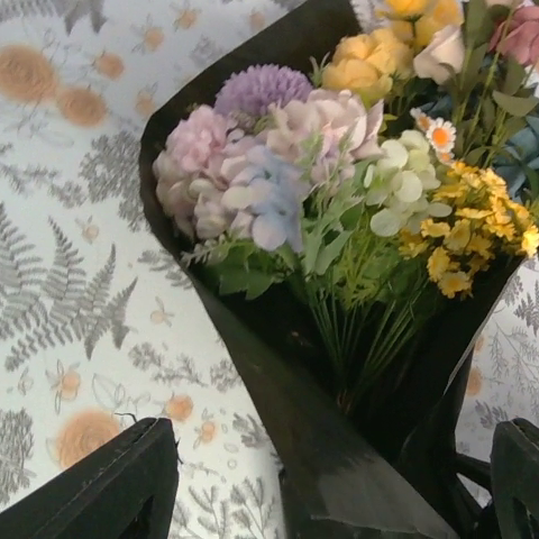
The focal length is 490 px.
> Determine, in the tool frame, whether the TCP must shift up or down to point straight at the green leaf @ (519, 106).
Up
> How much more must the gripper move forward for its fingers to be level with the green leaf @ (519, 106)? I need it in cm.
30.1 centimetres
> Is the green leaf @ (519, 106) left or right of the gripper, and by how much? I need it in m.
Right by 0.134 metres
